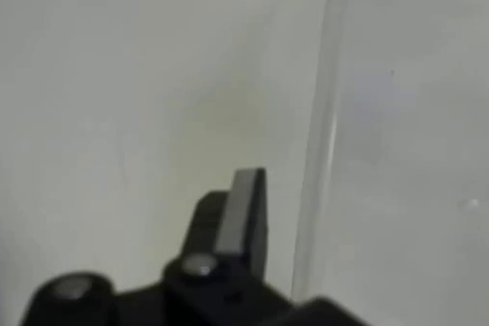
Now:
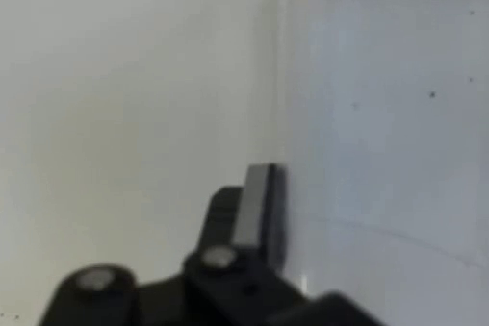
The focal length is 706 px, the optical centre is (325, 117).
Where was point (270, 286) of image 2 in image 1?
on the gripper
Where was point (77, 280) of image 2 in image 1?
on the gripper
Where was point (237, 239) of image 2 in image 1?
on the gripper
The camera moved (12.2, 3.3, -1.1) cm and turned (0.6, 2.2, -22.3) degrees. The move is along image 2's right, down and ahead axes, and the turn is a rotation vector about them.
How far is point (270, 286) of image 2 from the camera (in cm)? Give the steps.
In image 1: it moves with the camera, so can't triangulate
Depth ≈ 11.2 cm
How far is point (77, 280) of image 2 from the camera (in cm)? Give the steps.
In image 1: it moves with the camera, so can't triangulate
Depth ≈ 11.3 cm
